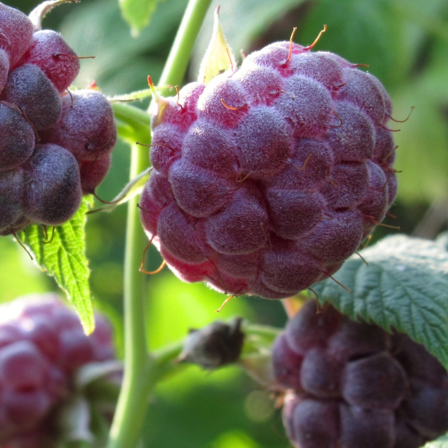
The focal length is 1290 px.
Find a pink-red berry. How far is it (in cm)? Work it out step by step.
Pixel: (270, 170)
Opposite edges: (162, 255), (381, 86)
Apparent size = sqrt((381 - 162)^2 + (255 - 86)^2) = 277 px
Physical size ≈ 1.8 cm
Depth = focal length * physical size / apparent size = 1290 * 1.8 / 277 = 8.4 cm
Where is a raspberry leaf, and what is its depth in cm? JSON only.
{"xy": [401, 293], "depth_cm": 9.6}
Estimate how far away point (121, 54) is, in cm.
17.0
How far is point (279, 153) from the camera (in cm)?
8.4
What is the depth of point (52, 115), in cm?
8.5
